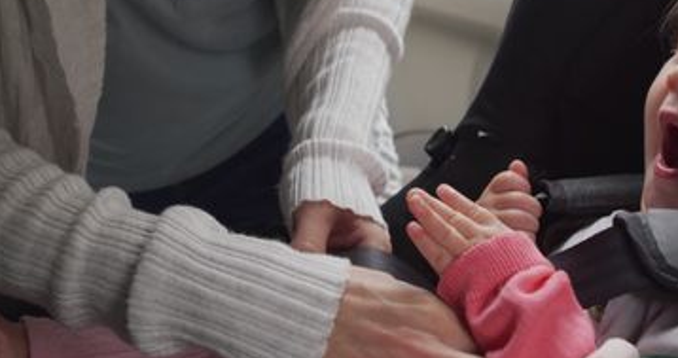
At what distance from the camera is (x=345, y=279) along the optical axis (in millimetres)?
768

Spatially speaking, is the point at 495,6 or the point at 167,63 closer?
the point at 167,63

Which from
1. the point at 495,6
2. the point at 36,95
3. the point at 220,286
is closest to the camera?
the point at 220,286

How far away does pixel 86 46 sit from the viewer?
847mm

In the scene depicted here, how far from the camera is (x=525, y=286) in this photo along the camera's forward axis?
82 centimetres

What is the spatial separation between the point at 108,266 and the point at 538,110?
50 cm

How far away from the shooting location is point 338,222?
3.10ft

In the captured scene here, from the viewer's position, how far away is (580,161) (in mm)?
1103

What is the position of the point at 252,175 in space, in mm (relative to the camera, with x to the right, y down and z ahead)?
(-96, -4, 1171)

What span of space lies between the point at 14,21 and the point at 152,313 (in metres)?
0.27

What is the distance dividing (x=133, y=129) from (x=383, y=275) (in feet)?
1.23

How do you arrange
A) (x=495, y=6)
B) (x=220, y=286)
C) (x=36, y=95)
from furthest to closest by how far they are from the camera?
(x=495, y=6) → (x=36, y=95) → (x=220, y=286)

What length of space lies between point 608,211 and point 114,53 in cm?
50

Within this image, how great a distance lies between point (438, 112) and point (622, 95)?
0.95m

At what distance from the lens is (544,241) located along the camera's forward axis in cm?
107

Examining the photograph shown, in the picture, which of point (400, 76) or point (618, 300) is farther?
point (400, 76)

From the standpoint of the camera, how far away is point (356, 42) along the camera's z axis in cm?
105

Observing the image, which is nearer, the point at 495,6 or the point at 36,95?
the point at 36,95

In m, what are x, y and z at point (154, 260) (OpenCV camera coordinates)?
(-0.13, 0.06, 0.74)

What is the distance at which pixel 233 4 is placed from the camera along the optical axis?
3.36 ft

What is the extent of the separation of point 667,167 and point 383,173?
27cm

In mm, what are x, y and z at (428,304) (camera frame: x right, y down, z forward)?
(69, 96, 808)

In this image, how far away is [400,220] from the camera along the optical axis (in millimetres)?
1089
